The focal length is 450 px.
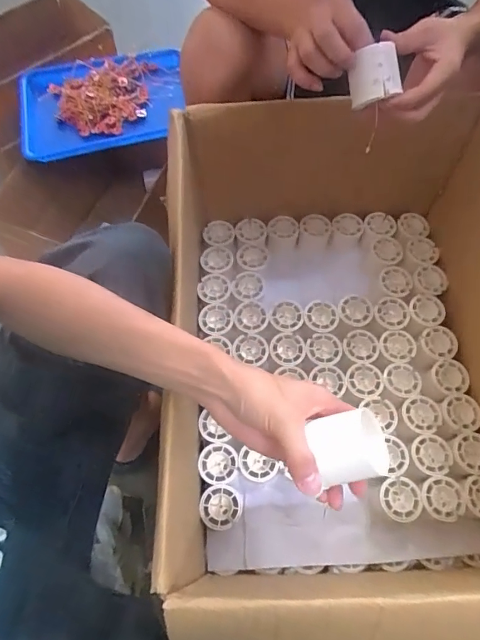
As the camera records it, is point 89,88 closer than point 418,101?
No

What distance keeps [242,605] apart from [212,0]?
2.422 feet

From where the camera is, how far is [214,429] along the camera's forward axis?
0.64m

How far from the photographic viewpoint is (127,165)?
1049mm

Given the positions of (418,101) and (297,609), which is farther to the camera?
(418,101)

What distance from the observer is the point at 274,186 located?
75.9cm

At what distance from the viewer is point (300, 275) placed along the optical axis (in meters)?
0.80

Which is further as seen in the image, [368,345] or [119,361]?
[368,345]

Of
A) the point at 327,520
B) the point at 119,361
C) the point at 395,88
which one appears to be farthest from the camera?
the point at 327,520

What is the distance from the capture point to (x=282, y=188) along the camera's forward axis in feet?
2.50

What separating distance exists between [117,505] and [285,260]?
0.48 meters

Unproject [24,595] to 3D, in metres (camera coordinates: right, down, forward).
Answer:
(-0.203, 0.260, 0.419)

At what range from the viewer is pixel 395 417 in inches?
25.01

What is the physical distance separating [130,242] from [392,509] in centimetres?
46.8

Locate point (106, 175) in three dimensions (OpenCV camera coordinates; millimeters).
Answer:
(-321, -348, 1076)

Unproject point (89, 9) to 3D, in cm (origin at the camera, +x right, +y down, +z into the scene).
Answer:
(-34.3, -70.6, 102.0)

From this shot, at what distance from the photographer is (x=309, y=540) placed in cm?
60.9

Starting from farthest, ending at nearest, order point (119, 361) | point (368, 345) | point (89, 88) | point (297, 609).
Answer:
point (89, 88) → point (368, 345) → point (119, 361) → point (297, 609)

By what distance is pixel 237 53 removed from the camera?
63.0 centimetres

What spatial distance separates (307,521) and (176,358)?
376mm

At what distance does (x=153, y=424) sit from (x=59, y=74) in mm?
721

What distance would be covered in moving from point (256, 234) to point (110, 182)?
1.594 ft

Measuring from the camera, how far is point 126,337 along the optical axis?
0.39m
